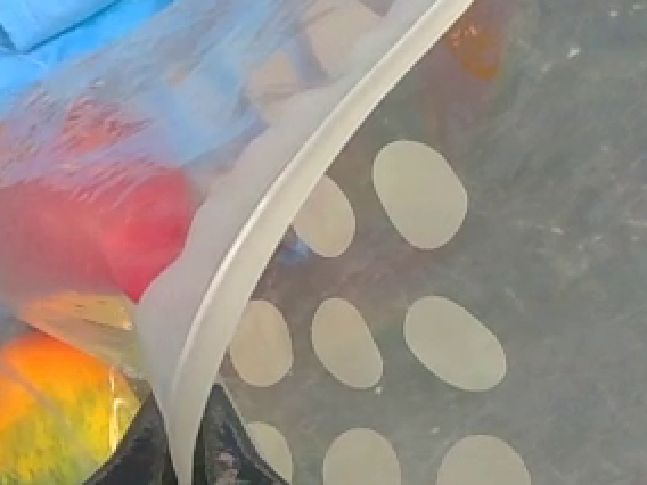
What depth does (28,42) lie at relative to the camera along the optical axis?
347 millimetres

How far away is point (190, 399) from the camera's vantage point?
12.1cm

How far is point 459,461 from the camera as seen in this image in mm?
340

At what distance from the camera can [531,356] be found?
1.171 ft

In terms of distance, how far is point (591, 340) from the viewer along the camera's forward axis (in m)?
0.36

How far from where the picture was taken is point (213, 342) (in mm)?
122

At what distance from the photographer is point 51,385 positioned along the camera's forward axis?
0.28m

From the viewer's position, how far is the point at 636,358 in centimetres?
35.9

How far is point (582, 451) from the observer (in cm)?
34.9
